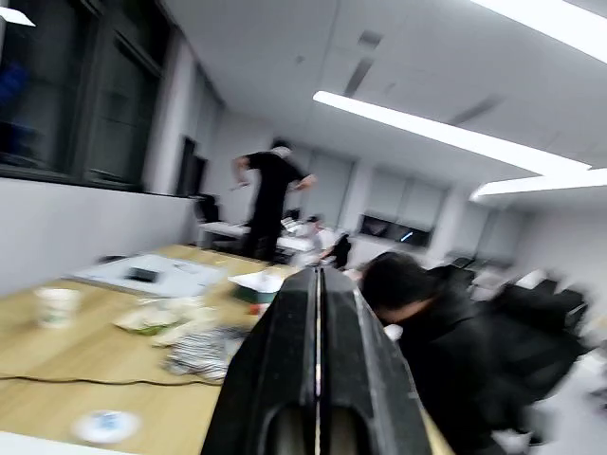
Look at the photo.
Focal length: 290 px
<question>Please report the distance between the lens and the surface at <165, 286>. Give it in centimetres.</question>
<answer>100.5 centimetres</answer>
<question>Between the surface at <210, 365> and the surface at <102, 313>, which is nearer the lens?</question>
<answer>The surface at <210, 365></answer>
<question>the surface at <404, 274> vs the surface at <292, 363>, which is further away</question>
<answer>The surface at <404, 274></answer>
<question>Say how far the surface at <404, 274> is from the surface at <210, 365>. Give it in centimetres.</question>
<answer>58.9 centimetres</answer>
